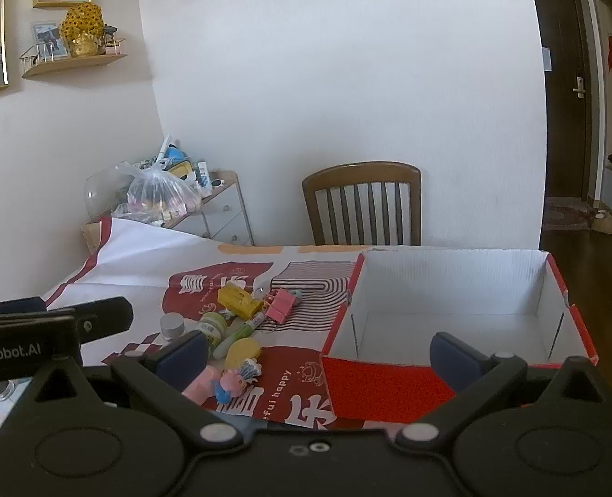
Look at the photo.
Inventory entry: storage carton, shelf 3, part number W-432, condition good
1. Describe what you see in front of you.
A table with a patterned cloth holds a pile of small colourful items beside an open red and white box, with a wooden seat and a pale wall behind.
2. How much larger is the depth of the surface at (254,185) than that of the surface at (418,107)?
34 centimeters
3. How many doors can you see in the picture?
There is one door.
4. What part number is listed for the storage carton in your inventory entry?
W-432
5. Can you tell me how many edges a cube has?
Twelve edges
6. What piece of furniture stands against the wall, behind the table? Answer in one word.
Chair
